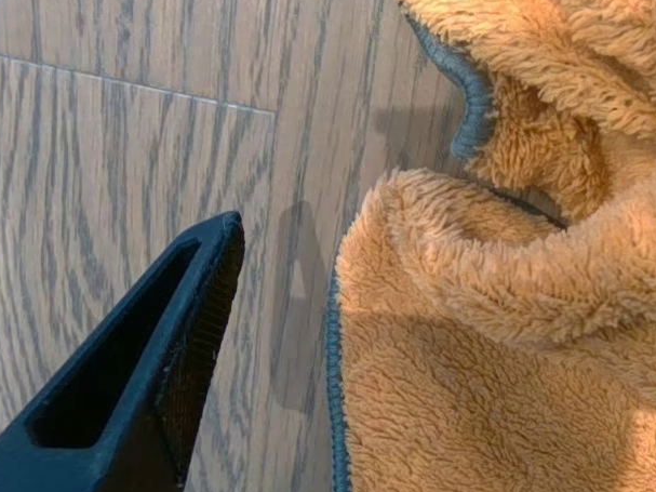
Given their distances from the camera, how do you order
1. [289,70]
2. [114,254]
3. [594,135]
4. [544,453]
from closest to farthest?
1. [594,135]
2. [544,453]
3. [289,70]
4. [114,254]

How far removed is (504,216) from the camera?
0.445 feet

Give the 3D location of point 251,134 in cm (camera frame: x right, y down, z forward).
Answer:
(-1.8, -2.7, 17.4)

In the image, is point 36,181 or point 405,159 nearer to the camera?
point 405,159

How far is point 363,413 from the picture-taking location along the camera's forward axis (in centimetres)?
16.2

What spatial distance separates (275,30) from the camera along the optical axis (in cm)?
16.5

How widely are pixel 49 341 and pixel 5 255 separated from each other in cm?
2.7

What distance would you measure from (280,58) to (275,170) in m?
0.027

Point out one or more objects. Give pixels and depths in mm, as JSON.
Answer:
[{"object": "cloth", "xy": [566, 434], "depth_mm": 142}]

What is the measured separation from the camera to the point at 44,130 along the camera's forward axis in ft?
0.627

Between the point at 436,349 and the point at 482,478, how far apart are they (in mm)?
33

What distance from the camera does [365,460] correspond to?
0.544 ft

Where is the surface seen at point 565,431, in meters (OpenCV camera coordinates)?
(0.051, 0.040, 0.142)

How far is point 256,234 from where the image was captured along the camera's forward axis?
18.1 centimetres

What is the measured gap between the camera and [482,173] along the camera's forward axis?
0.440 feet

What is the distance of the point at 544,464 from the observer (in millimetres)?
147

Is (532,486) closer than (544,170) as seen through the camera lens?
No
